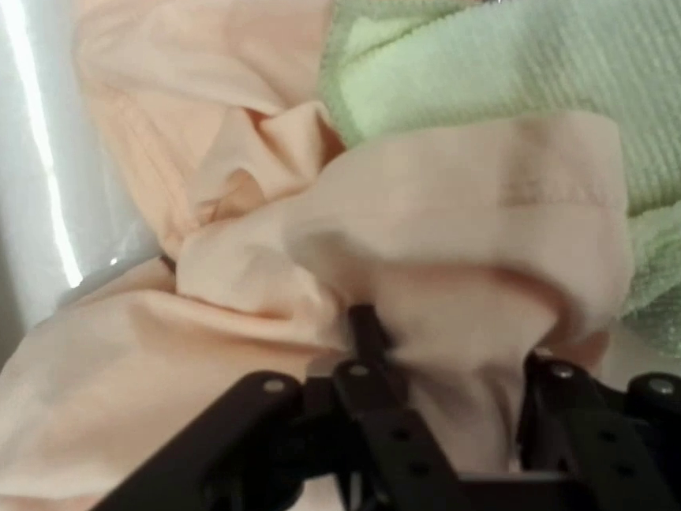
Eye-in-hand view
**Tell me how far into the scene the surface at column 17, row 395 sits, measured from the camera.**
approximately 181 millimeters

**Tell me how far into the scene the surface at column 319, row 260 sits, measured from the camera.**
approximately 159 millimeters

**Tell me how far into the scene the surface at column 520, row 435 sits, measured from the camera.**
approximately 135 millimeters

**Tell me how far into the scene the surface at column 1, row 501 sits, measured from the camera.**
approximately 173 millimeters

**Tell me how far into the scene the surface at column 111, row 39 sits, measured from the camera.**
approximately 181 millimeters

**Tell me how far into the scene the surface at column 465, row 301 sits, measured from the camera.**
approximately 143 millimeters

